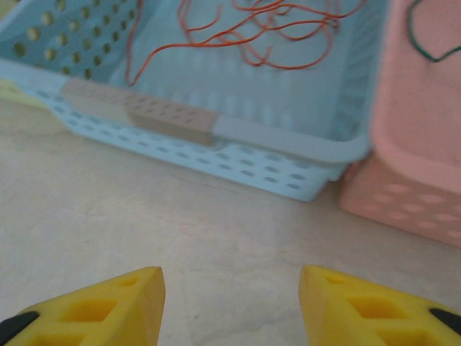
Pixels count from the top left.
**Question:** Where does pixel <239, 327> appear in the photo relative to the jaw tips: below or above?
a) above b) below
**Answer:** b

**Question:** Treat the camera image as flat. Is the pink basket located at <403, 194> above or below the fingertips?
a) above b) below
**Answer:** a

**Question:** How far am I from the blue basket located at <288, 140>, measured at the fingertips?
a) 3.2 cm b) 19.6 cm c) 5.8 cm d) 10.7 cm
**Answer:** c

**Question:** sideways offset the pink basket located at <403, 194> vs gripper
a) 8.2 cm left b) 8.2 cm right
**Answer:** b

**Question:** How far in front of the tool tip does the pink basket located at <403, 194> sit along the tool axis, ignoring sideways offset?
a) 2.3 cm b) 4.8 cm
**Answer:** b

